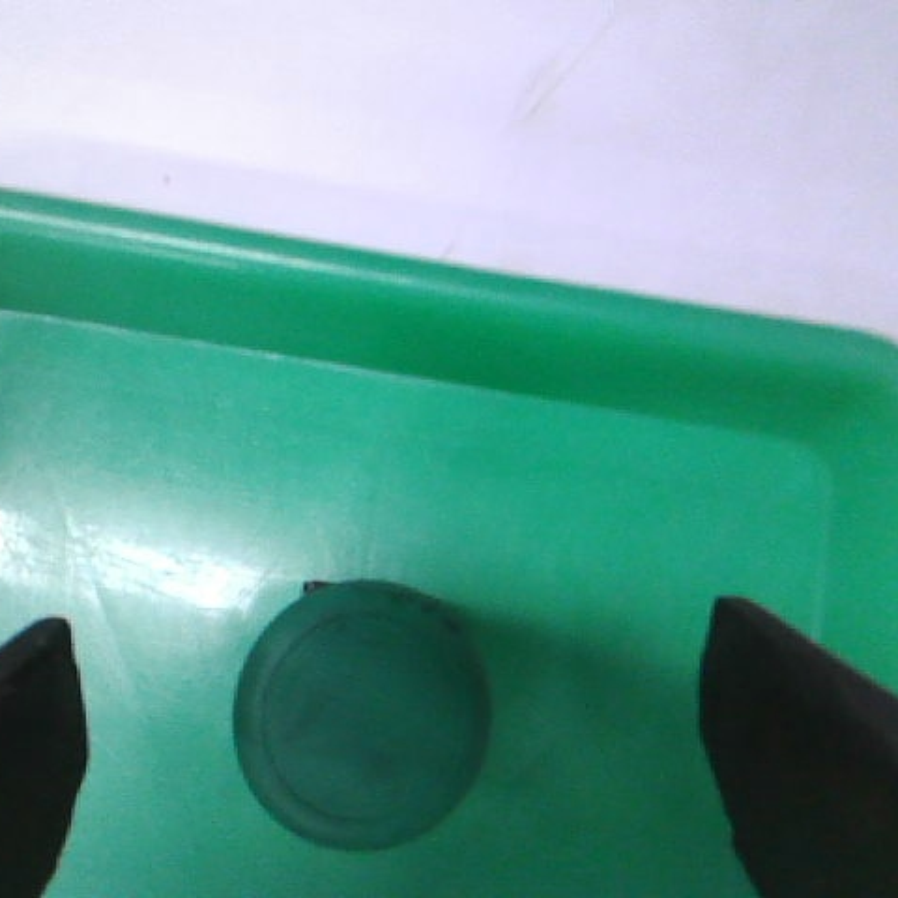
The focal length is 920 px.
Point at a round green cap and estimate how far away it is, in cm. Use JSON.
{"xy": [363, 715], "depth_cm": 14.1}
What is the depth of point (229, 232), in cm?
20.6
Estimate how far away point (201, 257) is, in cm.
20.3
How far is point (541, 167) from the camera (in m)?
0.238
